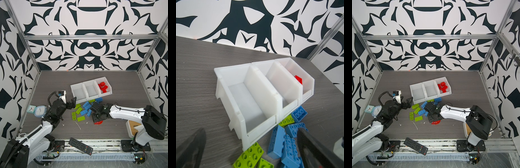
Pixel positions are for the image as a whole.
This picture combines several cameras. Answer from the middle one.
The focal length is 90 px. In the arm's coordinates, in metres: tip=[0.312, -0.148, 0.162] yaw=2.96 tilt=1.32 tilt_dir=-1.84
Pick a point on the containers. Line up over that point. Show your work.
Containers: at (218, 81)
Going straight down, the gripper lands at: (225, 163)
Error right in the picture ≈ -0.053 m
Error up in the picture ≈ 0.135 m
Picture right, in the arm's axes = (cos(yaw), sin(yaw)) = (cos(2.96), sin(2.96)) = (-0.984, 0.181)
Picture up, in the arm's axes = (-sin(yaw), cos(yaw)) = (-0.181, -0.984)
Move = error right * picture right + error up * picture up = -0.053 * (-0.984, 0.181) + 0.135 * (-0.181, -0.984) = (0.028, -0.142) m
Target = tip + move = (0.312, -0.148) + (0.028, -0.142) = (0.340, -0.290) m
Length of the move = sqrt(0.028^2 + (-0.142)^2) = 0.145 m
Lined up before the move (within 0.02 m)? 0.145 >= 0.02, so no
